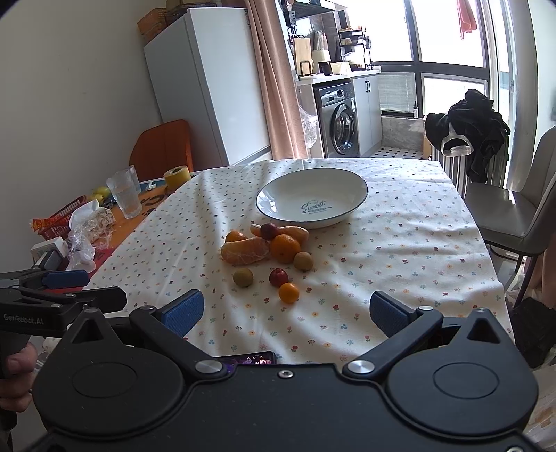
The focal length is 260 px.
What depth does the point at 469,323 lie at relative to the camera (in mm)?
67

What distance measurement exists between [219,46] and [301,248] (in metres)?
1.155

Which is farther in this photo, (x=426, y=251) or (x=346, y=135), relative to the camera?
(x=346, y=135)

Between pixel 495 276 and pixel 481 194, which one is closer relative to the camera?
pixel 495 276

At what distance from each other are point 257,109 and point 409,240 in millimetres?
1214

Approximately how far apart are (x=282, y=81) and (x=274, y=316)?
4.559 feet

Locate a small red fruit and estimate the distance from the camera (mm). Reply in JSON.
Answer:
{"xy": [278, 277], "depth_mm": 338}

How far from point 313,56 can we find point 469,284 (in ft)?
7.543

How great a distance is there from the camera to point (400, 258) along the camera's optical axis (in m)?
0.341

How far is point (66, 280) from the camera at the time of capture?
7.80 inches

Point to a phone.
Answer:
(248, 360)

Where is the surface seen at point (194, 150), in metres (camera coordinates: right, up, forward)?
(-0.498, 0.440, 1.321)

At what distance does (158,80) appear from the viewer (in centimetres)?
119.9

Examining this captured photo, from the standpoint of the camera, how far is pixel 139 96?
1.228 metres

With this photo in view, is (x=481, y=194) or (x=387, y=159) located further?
(x=481, y=194)

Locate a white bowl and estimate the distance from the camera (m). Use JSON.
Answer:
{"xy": [312, 198], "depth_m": 0.512}

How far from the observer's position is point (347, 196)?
1.582 ft

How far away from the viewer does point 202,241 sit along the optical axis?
0.466 metres

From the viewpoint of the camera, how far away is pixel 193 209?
58.9 centimetres

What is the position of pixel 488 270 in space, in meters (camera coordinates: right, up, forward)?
(0.283, -0.056, 0.276)
